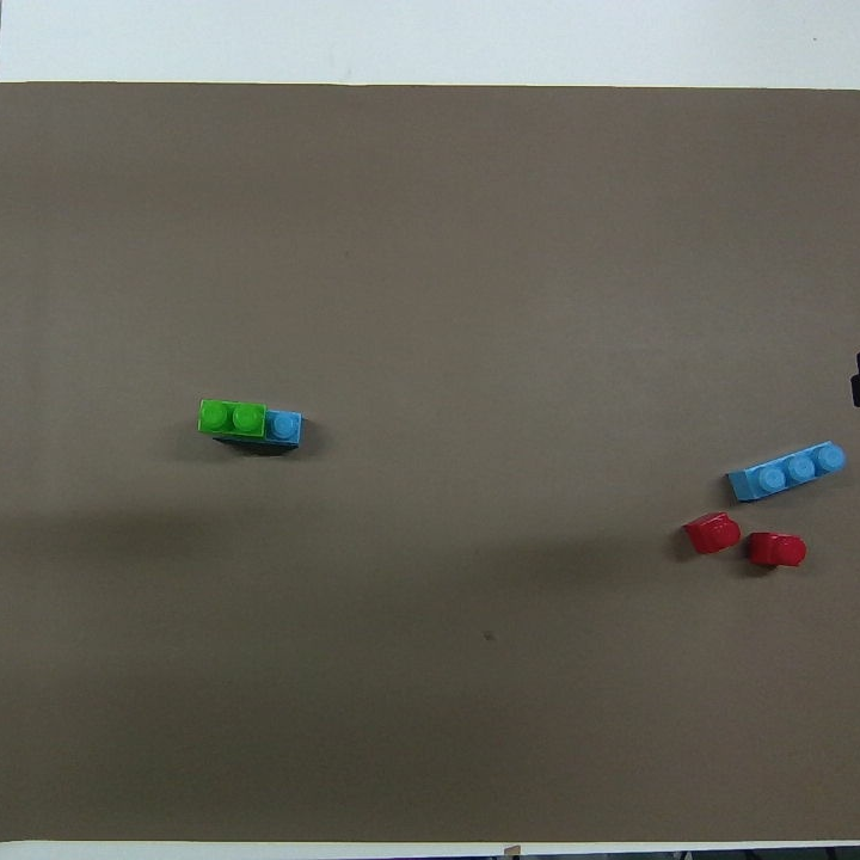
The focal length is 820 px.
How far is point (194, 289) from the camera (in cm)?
87.9
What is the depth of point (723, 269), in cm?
87.8
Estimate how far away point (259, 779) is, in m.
0.817
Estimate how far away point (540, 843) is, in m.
0.811
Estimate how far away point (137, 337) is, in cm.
87.6
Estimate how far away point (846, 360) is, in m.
0.870
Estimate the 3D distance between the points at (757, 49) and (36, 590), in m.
0.980
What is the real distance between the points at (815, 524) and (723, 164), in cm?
39.6
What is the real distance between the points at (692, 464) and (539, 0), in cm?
54.0
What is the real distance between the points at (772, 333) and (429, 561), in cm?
44.1
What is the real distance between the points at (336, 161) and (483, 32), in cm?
22.2
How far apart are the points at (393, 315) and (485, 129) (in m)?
0.230
